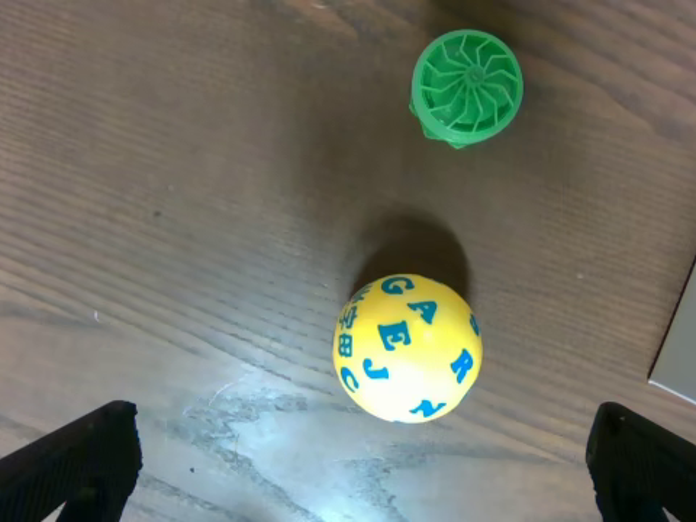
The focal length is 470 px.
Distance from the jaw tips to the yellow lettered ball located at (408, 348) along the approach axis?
Estimated 79 millimetres.

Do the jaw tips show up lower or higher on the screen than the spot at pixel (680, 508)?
In the image, the jaw tips appear higher than the spot at pixel (680, 508).

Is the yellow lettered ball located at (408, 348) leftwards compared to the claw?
no

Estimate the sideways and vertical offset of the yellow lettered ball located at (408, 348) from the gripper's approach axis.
Go 20 millimetres to the right and 39 millimetres down.

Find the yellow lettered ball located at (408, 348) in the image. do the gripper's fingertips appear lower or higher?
In the image, the gripper's fingertips appear lower than the yellow lettered ball located at (408, 348).

